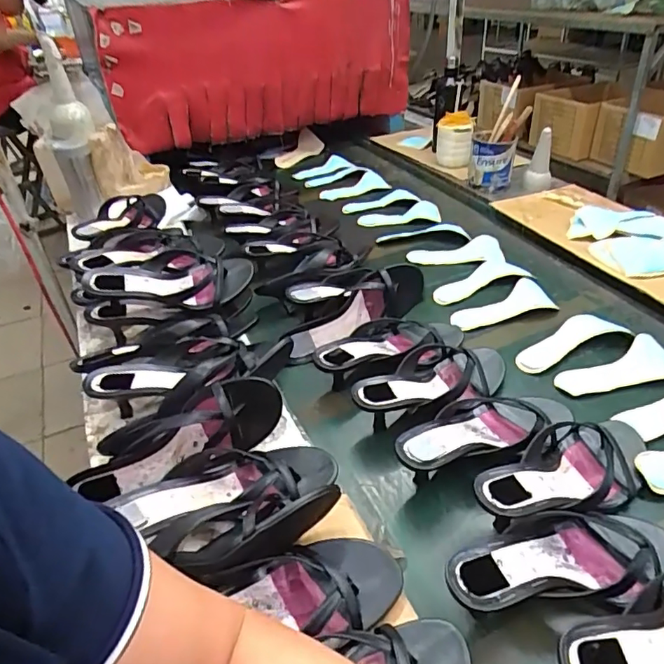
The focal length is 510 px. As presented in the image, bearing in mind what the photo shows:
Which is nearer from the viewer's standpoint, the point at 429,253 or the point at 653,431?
the point at 653,431

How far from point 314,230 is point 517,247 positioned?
42.3 cm

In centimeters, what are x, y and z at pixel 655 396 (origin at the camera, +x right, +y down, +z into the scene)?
(42.2, 8.4, 65.3)

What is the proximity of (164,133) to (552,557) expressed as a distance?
1266 mm

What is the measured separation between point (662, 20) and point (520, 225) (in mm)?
1665

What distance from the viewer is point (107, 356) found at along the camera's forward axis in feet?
2.207

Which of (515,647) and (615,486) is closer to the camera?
(515,647)

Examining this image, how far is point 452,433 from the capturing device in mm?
578

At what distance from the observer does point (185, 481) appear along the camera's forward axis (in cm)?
53.2

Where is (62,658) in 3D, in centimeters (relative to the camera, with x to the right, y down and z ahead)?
(-10.1, 12.2, 20.0)

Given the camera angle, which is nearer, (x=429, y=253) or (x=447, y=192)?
(x=429, y=253)

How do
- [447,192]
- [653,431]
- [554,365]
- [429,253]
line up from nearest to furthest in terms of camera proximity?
1. [653,431]
2. [554,365]
3. [429,253]
4. [447,192]

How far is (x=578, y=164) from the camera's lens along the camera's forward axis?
2.317 m

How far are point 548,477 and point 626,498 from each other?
8.6 cm

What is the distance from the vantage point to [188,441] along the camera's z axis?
0.570m

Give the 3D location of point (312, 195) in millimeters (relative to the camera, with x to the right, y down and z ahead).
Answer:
(-48, -339, 1255)

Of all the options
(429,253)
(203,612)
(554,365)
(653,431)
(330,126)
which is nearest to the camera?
(203,612)

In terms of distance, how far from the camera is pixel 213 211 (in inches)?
43.75

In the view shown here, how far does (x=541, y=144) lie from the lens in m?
1.165

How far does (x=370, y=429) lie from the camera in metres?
0.640

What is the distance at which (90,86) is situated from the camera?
122.6cm

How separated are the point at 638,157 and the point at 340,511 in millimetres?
2285

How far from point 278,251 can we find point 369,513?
54.3 cm
